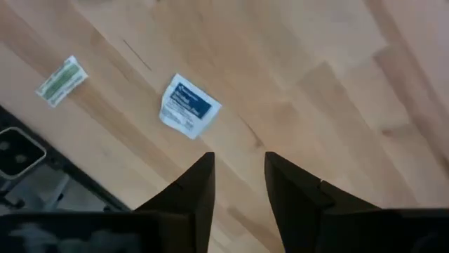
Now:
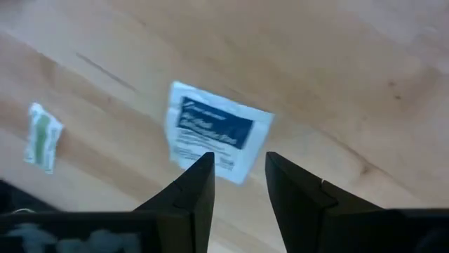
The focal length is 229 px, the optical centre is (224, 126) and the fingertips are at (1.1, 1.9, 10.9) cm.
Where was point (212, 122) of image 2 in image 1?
[190, 100]
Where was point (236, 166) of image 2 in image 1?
[194, 128]
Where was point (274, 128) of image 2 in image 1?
[220, 112]
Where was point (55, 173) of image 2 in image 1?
[57, 108]
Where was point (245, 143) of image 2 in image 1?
[203, 116]
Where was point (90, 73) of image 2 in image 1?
[125, 51]
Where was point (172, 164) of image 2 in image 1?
[156, 119]
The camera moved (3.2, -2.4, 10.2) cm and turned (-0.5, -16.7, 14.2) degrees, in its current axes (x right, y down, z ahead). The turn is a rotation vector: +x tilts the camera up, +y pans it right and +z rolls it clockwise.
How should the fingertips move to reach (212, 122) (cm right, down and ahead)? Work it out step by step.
Same point in image 1: (190, 100)
Lens distortion: small
Without the rotation = (190, 100) rotated by (0.5, 16.7, -14.2) degrees = (251, 99)
Shift in x = 251 − 212 = 39 px
Pixels from centre = 251 − 224 = 27 px
Depth = (focal length × move right − pixels from centre × move ahead) / shift = (229 × 3.2 − 27 × 10.2) / 39 = (732.8 − 275.4) / 39 = 457.4 / 39 = 11.7 cm
Right of the camera = (x − centre x) × depth / focal length = (212 − 224) × 11.7 / 229 = -0.6 cm
Down from the camera = (y − centre y) × depth / focal length = (122 − 126) × 11.7 / 229 = -0.2 cm
Offset = (right, down, depth) − fingertips = (-0.6, -0.2, 11.7) − (1.1, 1.9, 10.9) = (-1.7, -2.1, 0.8) cm
If I closed now, would that point be between the fingertips? maybe
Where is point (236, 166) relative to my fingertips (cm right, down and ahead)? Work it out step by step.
Same point in image 1: (194, 128)
Lens distortion: small
Without the rotation = (194, 128) rotated by (0.5, 16.7, -14.2) degrees = (262, 125)
Shift in y = 125 − 166 = -41 px
Pixels from centre = 125 − 126 = -1 px
Depth = (focal length × move down − pixels from centre × move ahead) / shift = (229 × (-2.4) − (-1) × 10.2) / (-41) = (-549.6 − (-10.2)) / (-41) = -539.4 / (-41) = 13.2 cm
Right of the camera = (x − centre x) × depth / focal length = (236 − 224) × 13.2 / 229 = 0.7 cm
Down from the camera = (y − centre y) × depth / focal length = (166 − 126) × 13.2 / 229 = 2.3 cm
Offset = (right, down, depth) − fingertips = (0.7, 2.3, 13.2) − (1.1, 1.9, 10.9) = (-0.4, 0.4, 2.3) cm
If I closed now, would that point be between the fingertips? no
